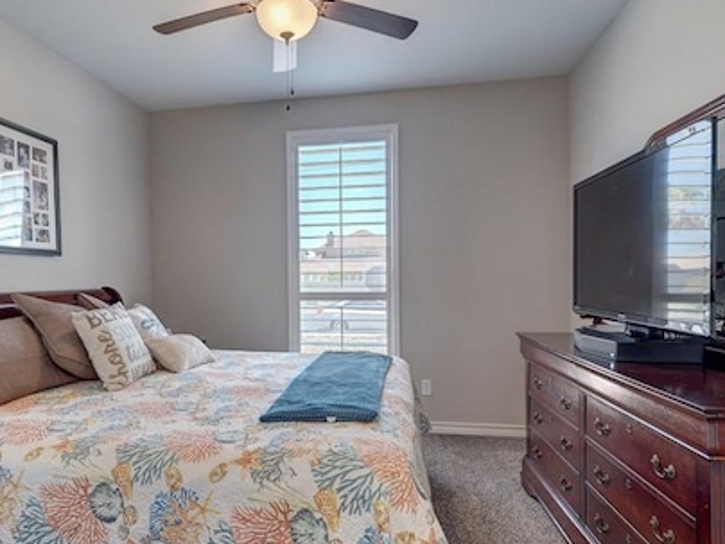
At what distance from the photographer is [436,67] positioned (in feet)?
11.9

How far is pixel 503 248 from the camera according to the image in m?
3.98

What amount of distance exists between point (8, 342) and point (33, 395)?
0.26m

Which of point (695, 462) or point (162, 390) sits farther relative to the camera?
point (162, 390)

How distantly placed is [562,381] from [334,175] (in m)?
2.33

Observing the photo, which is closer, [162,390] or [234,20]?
[162,390]

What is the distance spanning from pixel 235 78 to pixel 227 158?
0.73 metres

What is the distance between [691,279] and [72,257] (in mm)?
3204

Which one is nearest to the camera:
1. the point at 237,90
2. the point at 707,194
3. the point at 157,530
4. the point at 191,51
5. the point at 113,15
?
the point at 157,530

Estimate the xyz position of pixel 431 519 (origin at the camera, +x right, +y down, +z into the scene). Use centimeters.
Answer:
(17, 64, 136)

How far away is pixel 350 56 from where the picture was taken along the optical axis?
3353 millimetres

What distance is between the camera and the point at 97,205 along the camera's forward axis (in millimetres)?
3431

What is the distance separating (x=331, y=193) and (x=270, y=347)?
4.32 ft

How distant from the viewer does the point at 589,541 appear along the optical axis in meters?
2.14

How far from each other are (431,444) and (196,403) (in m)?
2.22

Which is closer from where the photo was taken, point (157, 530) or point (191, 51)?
point (157, 530)

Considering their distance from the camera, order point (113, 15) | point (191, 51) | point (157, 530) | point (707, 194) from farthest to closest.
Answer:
point (191, 51) > point (113, 15) > point (707, 194) > point (157, 530)

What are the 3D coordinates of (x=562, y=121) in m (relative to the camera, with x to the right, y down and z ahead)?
(1.39, -1.07, 3.95)

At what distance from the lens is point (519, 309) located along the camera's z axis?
156 inches

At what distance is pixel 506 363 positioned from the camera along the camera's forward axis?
398 centimetres

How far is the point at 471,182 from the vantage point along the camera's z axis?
3.99 meters

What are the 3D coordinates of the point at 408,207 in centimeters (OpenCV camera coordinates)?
(32, -48, 401)

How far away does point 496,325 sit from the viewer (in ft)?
13.1
